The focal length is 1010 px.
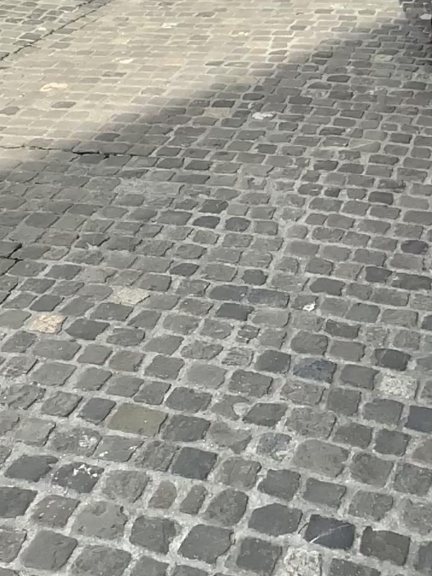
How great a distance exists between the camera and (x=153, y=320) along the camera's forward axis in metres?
2.77

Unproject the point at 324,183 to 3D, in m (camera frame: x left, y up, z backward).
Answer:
(-0.38, 0.37, -3.54)

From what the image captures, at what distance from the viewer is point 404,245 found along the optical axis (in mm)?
3135

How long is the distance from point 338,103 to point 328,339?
6.09 ft

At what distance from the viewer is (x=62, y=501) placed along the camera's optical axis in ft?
7.01

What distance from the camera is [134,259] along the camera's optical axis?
3.09m

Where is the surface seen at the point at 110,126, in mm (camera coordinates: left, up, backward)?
(426, 651, -4114)

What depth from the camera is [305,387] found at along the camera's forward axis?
8.11 ft

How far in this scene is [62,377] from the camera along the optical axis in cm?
254

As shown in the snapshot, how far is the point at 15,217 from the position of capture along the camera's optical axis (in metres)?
3.41

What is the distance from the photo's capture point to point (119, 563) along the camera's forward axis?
6.48 feet

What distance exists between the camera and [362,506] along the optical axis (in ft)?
6.92

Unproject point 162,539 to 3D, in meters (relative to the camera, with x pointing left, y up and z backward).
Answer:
(0.11, -0.51, -2.03)
